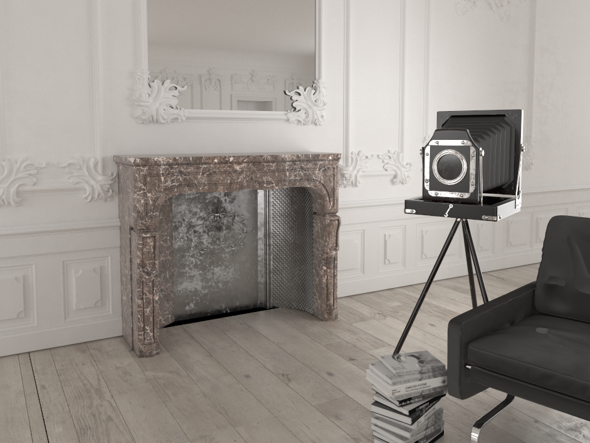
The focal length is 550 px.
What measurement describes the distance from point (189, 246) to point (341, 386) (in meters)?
1.63

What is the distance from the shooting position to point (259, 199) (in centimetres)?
438

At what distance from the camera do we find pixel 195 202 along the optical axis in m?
4.13

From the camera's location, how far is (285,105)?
427 cm

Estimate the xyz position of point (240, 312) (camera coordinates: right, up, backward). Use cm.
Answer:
(-42, -70, -438)

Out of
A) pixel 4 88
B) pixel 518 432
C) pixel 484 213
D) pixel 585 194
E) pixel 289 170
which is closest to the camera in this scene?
pixel 518 432

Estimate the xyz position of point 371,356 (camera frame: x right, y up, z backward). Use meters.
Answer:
(0.48, -0.84, -3.53)

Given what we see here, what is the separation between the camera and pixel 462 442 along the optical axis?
8.45ft

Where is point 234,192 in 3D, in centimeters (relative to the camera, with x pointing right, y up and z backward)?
(-47, 23, -428)

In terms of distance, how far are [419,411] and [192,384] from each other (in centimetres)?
131

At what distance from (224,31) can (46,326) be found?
2341 millimetres

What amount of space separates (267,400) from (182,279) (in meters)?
1.48

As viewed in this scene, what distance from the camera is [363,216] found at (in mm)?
4749

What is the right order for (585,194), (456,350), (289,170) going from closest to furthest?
(456,350), (289,170), (585,194)

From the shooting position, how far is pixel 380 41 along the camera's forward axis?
4.62 meters

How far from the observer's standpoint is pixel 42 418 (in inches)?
110

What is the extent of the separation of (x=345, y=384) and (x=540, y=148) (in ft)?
12.9

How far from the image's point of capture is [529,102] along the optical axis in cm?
563

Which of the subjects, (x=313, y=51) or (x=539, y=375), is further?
(x=313, y=51)

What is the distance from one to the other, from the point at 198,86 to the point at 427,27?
223 centimetres

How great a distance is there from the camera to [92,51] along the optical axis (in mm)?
3523

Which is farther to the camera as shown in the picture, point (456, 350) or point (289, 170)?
point (289, 170)

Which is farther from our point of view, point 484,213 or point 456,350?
point 484,213
